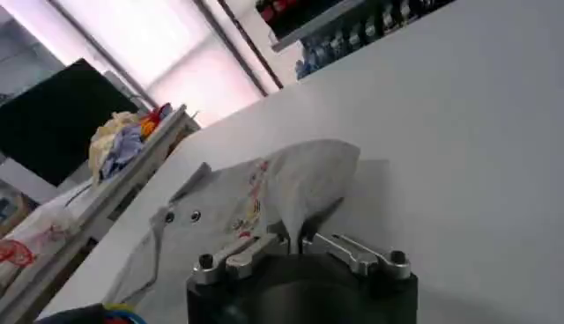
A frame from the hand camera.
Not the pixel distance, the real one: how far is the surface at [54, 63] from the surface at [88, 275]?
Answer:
About 321.4cm
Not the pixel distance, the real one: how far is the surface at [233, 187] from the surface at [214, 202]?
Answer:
About 3.1cm
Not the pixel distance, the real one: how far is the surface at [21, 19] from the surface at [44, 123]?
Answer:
About 236.4cm
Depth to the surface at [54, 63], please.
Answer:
About 279.3cm
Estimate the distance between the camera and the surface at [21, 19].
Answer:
About 264.8cm
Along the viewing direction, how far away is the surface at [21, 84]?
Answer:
About 259.1cm
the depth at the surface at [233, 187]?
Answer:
About 37.4cm
